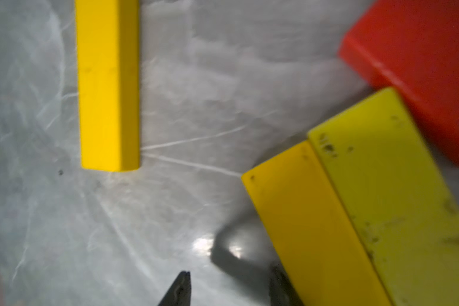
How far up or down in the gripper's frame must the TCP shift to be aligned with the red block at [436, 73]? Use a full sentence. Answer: The up/down offset of the red block at [436, 73] from the tool axis, in gripper coordinates, is 85 mm up.
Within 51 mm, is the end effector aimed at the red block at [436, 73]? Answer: No
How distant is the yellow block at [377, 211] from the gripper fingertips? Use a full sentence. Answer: The straight-line distance between the gripper tips and the yellow block at [377, 211] is 70 mm.
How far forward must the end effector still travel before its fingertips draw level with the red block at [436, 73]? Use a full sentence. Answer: Measured along the approach axis, the fingertips are short of the red block at [436, 73] by 5 mm.
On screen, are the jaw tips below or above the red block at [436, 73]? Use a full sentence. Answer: The jaw tips appear below the red block at [436, 73] in the picture.
